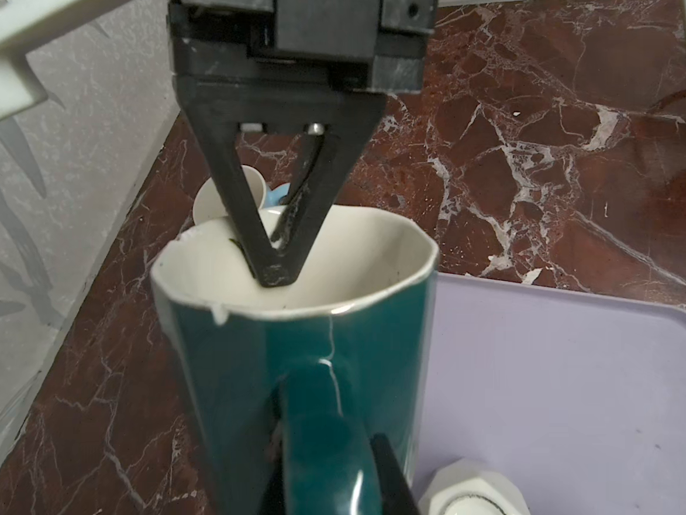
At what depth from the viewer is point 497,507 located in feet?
0.793

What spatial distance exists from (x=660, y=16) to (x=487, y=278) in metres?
0.401

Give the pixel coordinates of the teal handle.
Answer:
(323, 467)

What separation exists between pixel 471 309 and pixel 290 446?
0.354 metres

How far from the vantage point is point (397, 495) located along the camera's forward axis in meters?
0.075

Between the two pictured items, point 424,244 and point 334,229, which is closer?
point 424,244

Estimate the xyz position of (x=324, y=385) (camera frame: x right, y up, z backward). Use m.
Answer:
(-0.004, -0.026, -0.086)

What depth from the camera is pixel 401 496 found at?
7.5cm

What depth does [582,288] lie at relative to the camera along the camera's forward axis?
15.07 inches

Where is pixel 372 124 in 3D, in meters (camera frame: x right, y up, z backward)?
(0.010, 0.043, -0.134)

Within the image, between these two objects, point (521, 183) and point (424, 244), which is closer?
point (424, 244)

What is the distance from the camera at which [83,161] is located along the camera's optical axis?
56.2cm

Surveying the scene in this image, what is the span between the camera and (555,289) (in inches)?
14.76

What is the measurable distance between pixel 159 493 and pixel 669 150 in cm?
62.6

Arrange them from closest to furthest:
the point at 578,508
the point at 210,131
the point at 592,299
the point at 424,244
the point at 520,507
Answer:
1. the point at 210,131
2. the point at 424,244
3. the point at 520,507
4. the point at 578,508
5. the point at 592,299

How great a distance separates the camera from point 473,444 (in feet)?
1.168

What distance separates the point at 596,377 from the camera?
350 millimetres
